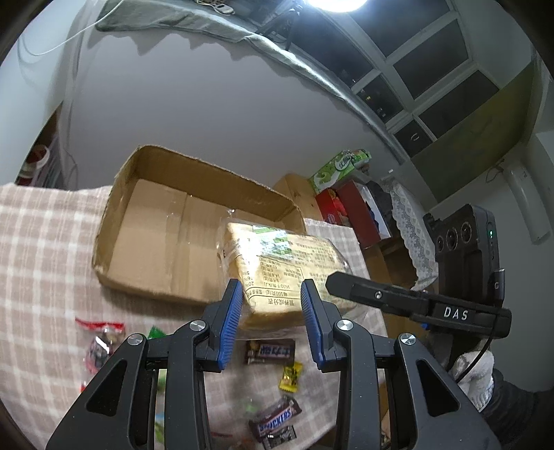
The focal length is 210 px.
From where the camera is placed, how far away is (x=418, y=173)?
1.132m

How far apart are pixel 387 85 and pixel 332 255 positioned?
1.882m

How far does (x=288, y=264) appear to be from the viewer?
0.153 meters

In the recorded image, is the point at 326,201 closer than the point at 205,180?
No

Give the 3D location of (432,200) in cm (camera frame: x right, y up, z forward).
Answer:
(158.7, 29.9, 167.4)

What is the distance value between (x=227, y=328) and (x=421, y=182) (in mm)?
1665

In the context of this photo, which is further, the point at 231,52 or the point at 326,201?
the point at 326,201

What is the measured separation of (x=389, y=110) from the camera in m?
1.558

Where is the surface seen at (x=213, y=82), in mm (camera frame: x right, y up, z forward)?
(-166, 411, 474)

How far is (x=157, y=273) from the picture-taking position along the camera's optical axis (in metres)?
0.214

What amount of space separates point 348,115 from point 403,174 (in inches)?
27.04

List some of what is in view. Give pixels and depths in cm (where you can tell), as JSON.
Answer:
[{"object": "clear-wrapped bread loaf", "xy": [277, 266]}, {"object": "yellow candy", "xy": [291, 377], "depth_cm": 24.0}, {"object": "red box", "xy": [341, 207], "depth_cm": 93.2}, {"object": "red-topped packet", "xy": [100, 342]}, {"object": "green tissue pack", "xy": [337, 166], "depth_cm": 91.5}, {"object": "pink checked cloth", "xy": [41, 242]}]

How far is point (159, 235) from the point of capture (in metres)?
0.234

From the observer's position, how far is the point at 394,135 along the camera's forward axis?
5.855 ft

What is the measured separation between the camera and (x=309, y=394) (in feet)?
0.814

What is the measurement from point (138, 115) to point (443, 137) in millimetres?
1383

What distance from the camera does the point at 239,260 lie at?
13.4 cm

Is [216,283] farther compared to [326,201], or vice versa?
[326,201]
